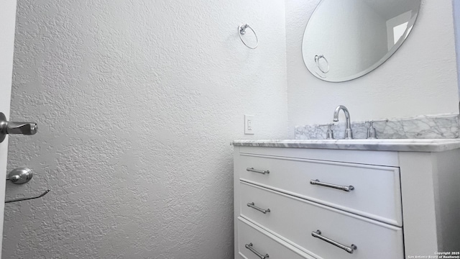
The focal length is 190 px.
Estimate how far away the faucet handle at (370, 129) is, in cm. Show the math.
Endpoints: (371, 120), (371, 139)
Actual size ~ 9.7 cm
Size in the image = 139 - 120 = 19 px
Distance = focal length * actual size / size in the image = 190 * 9.7 / 19 = 97.0 cm
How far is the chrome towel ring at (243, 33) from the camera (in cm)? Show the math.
Endpoints: (242, 24), (254, 49)
Actual size ~ 19.5 cm
Size in the image = sqrt((254 - 242)**2 + (49 - 24)**2) = 28 px
Distance = focal length * actual size / size in the image = 190 * 19.5 / 28 = 132.3 cm
